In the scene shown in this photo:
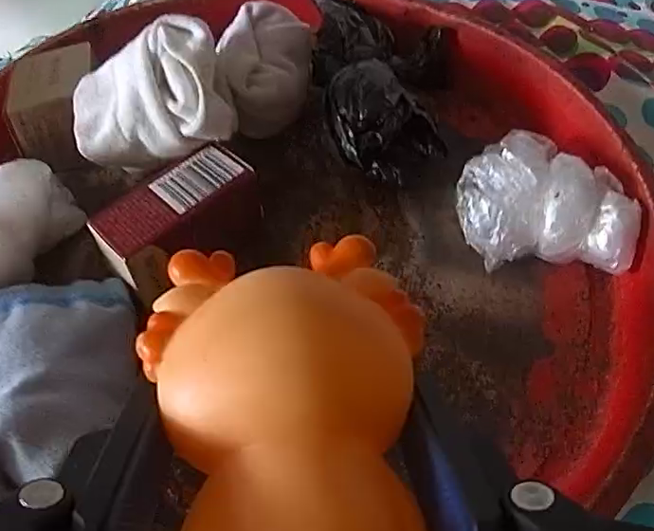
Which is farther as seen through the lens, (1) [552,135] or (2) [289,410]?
(1) [552,135]

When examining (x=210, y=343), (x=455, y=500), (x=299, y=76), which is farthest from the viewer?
(x=299, y=76)

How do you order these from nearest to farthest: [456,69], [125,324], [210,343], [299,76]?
[210,343] < [125,324] < [299,76] < [456,69]

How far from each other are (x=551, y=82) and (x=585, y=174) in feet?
0.228

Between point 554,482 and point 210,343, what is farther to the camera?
point 554,482

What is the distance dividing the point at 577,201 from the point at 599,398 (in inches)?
2.89

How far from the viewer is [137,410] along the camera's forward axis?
0.100 metres

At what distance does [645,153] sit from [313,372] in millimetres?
261

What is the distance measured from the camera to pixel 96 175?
0.265m

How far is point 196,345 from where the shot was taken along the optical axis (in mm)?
106

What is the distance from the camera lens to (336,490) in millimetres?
87

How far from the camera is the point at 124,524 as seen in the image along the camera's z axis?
0.249 feet

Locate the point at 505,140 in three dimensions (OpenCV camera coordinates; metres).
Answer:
(0.070, -0.048, 0.217)

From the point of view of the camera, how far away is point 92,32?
285 mm

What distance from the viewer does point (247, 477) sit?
9.0cm

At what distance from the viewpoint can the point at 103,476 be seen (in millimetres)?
80

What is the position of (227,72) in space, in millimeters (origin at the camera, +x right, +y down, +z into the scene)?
(-44, -85, 245)

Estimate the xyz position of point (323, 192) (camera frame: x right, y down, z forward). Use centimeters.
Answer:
(-0.1, -3.2, 25.7)

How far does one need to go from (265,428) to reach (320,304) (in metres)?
0.026

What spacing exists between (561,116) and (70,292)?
0.227m

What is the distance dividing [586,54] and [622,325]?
200 millimetres

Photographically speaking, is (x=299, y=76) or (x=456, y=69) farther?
(x=456, y=69)

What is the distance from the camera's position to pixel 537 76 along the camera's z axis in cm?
26.1
